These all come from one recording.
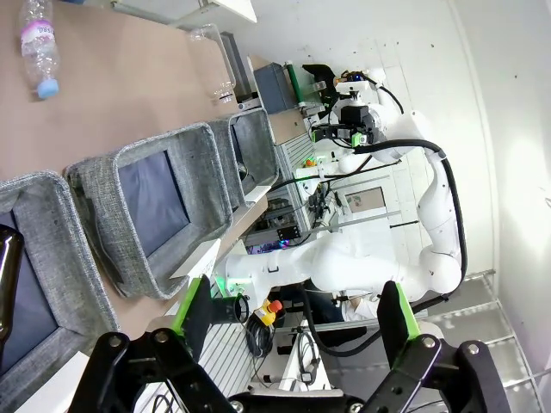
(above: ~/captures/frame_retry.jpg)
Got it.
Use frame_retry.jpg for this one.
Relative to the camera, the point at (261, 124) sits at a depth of 35.7 in.
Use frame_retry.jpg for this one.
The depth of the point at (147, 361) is 3.7 in.
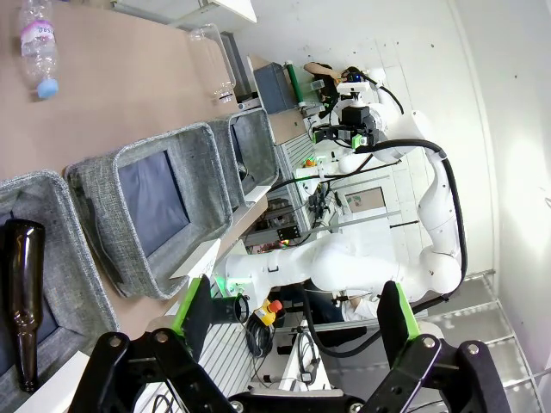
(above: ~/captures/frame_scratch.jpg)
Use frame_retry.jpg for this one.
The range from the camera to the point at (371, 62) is 96.7 in.
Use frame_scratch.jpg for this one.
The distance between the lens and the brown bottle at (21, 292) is 9.7 in.
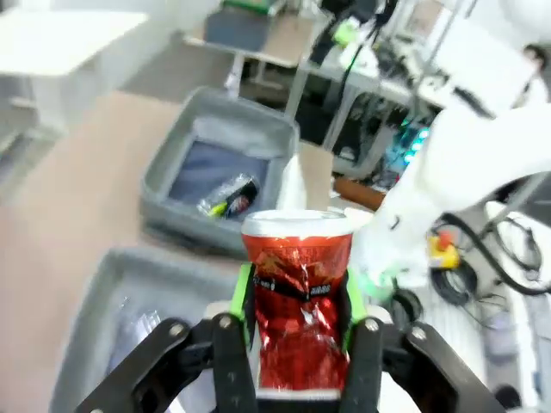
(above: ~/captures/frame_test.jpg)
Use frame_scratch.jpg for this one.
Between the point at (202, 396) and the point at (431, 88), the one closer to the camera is the point at (202, 396).
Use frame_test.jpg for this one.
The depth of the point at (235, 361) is 3.7 in.
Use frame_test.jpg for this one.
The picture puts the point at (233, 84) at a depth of 57.3 in.
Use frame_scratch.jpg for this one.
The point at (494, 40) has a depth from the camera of 63.4 in.
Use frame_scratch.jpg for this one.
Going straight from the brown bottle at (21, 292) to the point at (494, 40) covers 105.1 in.
